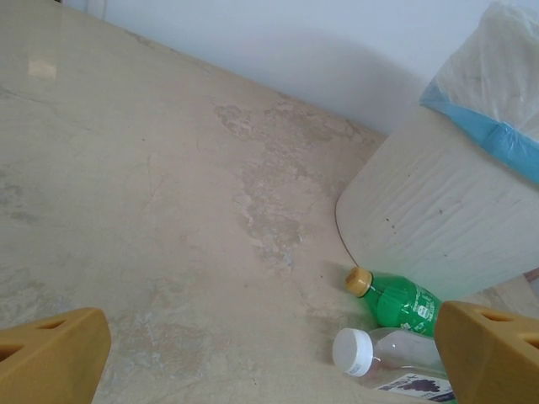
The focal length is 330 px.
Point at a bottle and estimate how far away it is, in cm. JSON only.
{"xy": [399, 303], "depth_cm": 35.6}
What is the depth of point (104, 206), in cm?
31.8
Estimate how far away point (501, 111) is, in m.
0.280
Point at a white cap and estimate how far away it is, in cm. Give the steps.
Location: (352, 344)
Edges: (352, 329), (352, 374)
Apparent span = 374 − 329 = 45 px
Actual span ≈ 3.8 cm
Depth = focal length × actual span ÷ apparent span = 330 × 3.8 ÷ 45 = 27.9 cm
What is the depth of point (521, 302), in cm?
58.3
